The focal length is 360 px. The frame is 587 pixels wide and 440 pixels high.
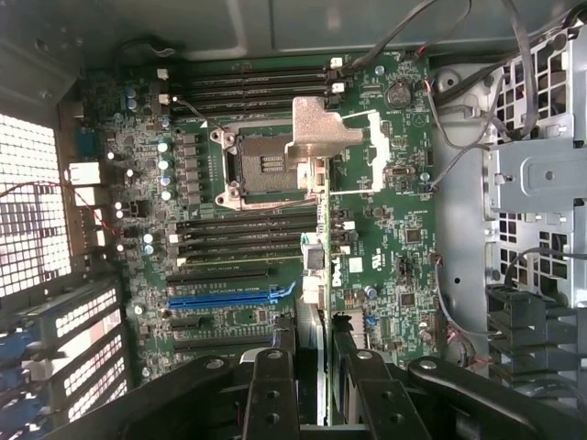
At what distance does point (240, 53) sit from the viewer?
11.94 inches

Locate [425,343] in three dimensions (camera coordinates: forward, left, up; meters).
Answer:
(0.332, -0.122, -0.110)

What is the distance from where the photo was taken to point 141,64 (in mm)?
305

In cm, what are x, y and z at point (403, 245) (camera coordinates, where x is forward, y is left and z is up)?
(32.5, -10.0, -1.9)

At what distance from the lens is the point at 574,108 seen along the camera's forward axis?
247 millimetres

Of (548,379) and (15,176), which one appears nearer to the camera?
(15,176)

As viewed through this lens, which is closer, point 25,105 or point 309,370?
point 309,370

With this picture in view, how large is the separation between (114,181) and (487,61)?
0.352 metres

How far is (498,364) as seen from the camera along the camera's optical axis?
27.7cm

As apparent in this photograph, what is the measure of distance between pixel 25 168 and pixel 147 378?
20.5cm

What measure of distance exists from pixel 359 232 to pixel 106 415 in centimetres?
26.6

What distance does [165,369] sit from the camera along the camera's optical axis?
0.329 metres

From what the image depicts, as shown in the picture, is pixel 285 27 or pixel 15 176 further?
pixel 285 27

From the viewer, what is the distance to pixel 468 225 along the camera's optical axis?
13.43 inches

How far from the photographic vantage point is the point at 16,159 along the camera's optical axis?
23.4cm

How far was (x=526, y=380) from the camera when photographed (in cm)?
25.6

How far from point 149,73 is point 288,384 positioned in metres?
0.302

